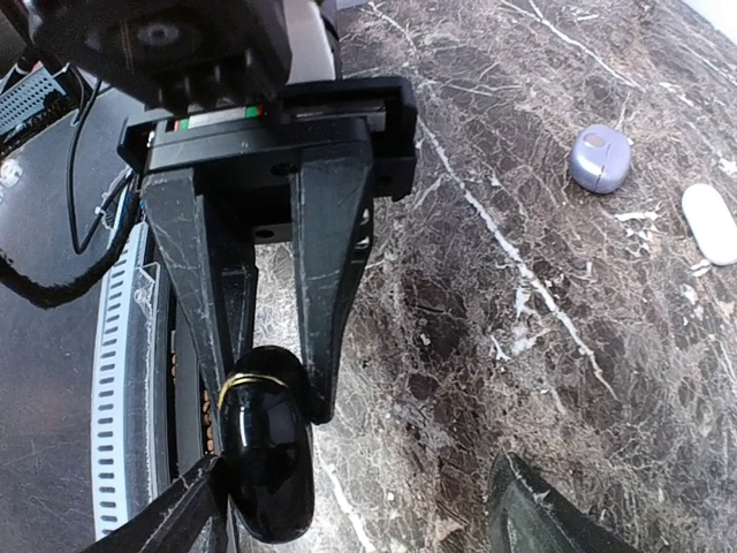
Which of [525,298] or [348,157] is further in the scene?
[525,298]

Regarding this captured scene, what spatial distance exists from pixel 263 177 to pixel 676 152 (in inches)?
13.80

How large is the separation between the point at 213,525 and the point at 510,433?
6.85 inches

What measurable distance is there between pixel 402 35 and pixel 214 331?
1.383 feet

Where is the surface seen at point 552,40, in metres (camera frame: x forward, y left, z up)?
(0.350, -0.217, 0.264)

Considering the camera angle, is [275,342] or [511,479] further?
[275,342]

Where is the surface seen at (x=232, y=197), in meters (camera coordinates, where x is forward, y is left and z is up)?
(0.126, 0.042, 0.027)

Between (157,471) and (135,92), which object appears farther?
(157,471)

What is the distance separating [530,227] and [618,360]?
10.8 cm

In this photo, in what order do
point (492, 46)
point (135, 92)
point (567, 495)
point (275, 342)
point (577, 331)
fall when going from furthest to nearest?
point (492, 46) > point (275, 342) > point (577, 331) > point (567, 495) > point (135, 92)

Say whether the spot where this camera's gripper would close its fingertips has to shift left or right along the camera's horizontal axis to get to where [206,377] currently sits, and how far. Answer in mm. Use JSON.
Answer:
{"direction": "left", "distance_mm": 44}

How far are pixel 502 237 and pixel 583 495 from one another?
174 mm

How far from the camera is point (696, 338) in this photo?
0.636 feet

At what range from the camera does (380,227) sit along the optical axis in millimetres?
279

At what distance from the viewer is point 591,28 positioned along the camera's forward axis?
1.163 feet

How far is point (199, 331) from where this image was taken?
106 millimetres

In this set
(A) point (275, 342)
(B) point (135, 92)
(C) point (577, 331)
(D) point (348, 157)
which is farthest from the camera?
(A) point (275, 342)

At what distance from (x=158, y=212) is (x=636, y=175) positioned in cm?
32.6

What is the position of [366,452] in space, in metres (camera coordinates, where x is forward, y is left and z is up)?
(0.213, -0.005, -0.101)

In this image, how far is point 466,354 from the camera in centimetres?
22.7

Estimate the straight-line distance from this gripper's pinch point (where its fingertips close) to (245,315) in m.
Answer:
0.071

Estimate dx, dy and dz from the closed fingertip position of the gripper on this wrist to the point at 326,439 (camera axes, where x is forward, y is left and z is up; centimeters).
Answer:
(12.7, 1.9, -4.4)

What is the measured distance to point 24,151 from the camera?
0.508 m

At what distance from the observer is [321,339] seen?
0.346 feet

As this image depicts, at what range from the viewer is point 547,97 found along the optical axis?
1.015 feet

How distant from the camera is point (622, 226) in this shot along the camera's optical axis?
24.1cm

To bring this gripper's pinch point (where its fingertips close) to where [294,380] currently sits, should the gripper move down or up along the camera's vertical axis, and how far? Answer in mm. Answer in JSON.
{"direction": "up", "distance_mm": 25}
